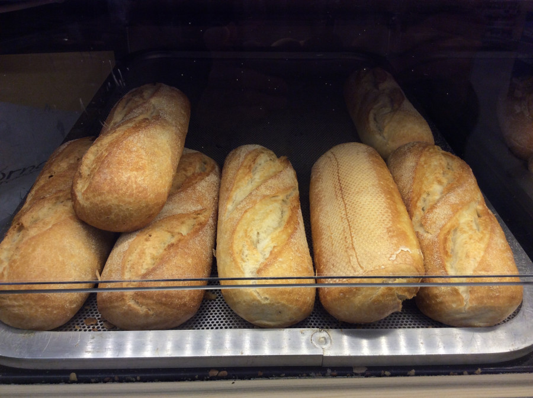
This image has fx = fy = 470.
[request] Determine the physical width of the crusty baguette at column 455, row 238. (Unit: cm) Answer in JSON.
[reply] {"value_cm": 6.4}
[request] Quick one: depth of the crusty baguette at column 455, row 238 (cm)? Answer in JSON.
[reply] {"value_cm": 38.1}
